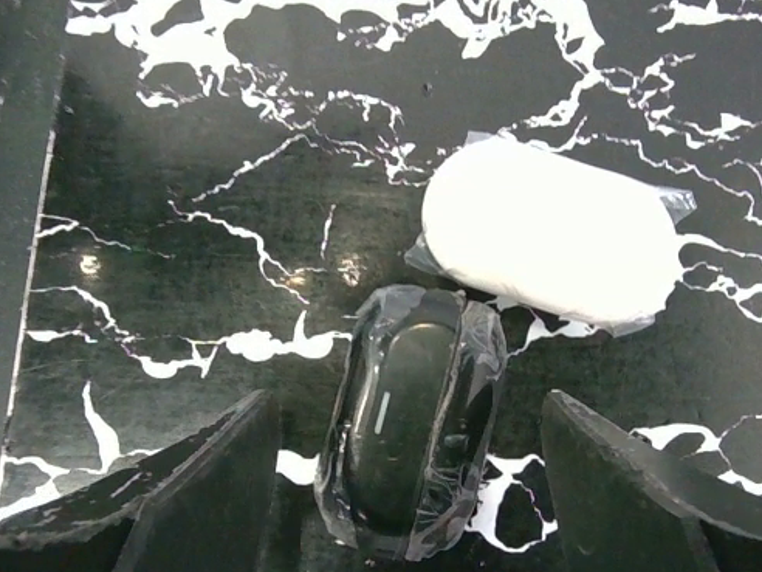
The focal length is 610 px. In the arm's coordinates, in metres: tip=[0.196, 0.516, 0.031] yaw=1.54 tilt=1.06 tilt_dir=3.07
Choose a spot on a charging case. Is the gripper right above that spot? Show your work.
Charging case: at (550, 234)
Where the gripper would land: (404, 404)
Gap right in the picture ≈ 0.038 m
Gap up in the picture ≈ 0.043 m
Picture right, in the arm's axes = (cos(yaw), sin(yaw)) = (cos(1.54), sin(1.54)) = (0.031, 1.000)
Picture up, in the arm's axes = (-sin(yaw), cos(yaw)) = (-1.000, 0.031)
Move = gap right × picture right + gap up × picture up = 0.038 × (0.031, 1.000) + 0.043 × (-1.000, 0.031) = (-0.042, 0.039) m
New position = tip + move = (0.196, 0.516) + (-0.042, 0.039) = (0.154, 0.555) m
Length of the move = √((-0.042)² + 0.039²) = 0.057 m
Lined up (within 0.02 m)? 0.057 ≥ 0.02, so no
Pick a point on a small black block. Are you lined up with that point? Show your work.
Small black block: at (411, 420)
Where the gripper would land: (404, 404)
Gap right in the picture ≈ 0.001 m
Gap up in the picture ≈ -0.004 m
Picture right, in the arm's axes = (cos(yaw), sin(yaw)) = (cos(1.54), sin(1.54)) = (0.031, 1.000)
Picture up, in the arm's axes = (-sin(yaw), cos(yaw)) = (-1.000, 0.031)
Move = gap right × picture right + gap up × picture up = 0.001 × (0.031, 1.000) + (-0.004) × (-1.000, 0.031) = (0.004, 0.001) m
New position = tip + move = (0.196, 0.516) + (0.004, 0.001) = (0.200, 0.517) m
Length of the move = √(0.004² + 0.001²) = 0.004 m
Lined up (within 0.02 m)? 0.004 < 0.02, so yes
